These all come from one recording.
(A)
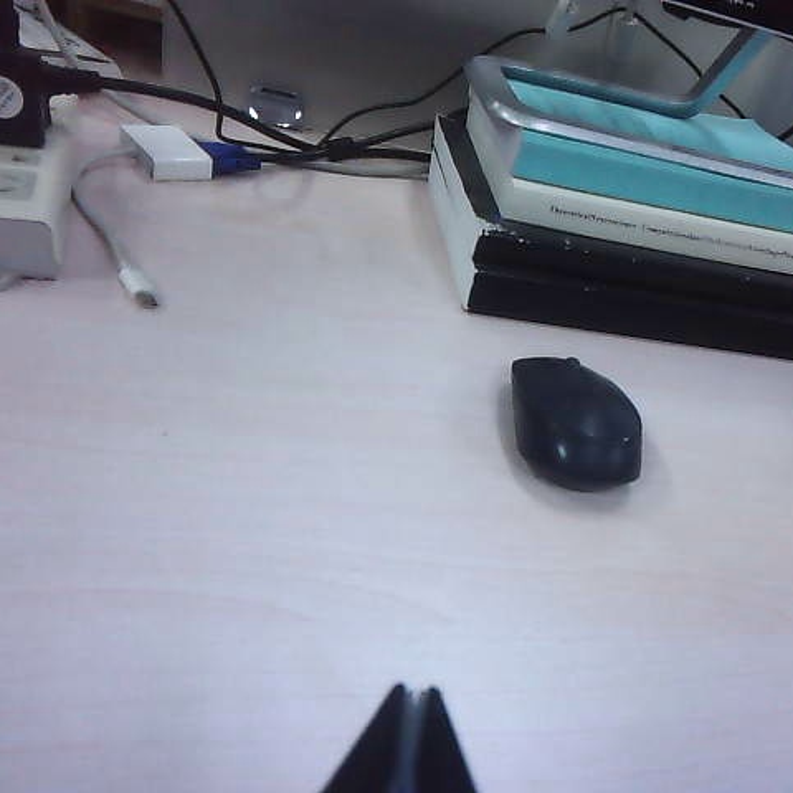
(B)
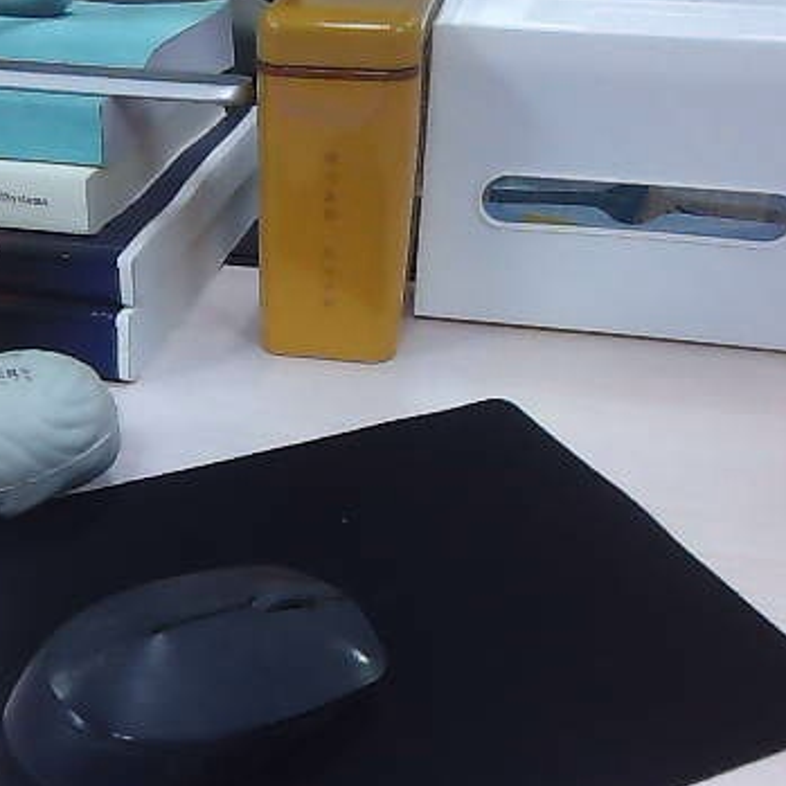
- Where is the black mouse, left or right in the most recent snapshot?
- Left
